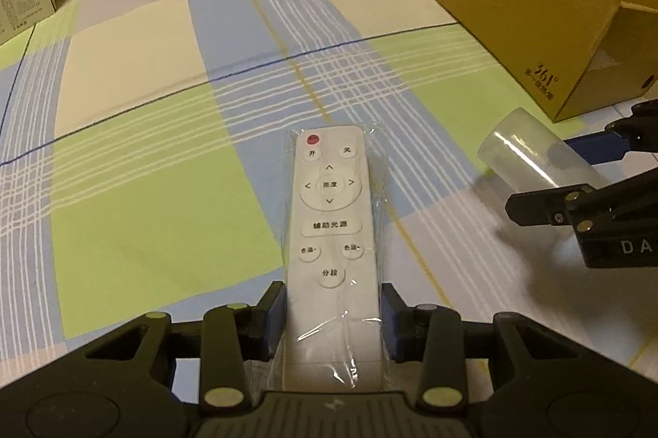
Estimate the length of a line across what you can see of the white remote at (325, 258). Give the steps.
Physical size ≈ 3.7 cm
Edge pixels: (287, 258), (375, 258)
Size in the image = 375 − 287 = 88 px
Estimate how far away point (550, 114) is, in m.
0.28
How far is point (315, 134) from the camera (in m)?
0.20
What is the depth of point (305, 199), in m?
0.18
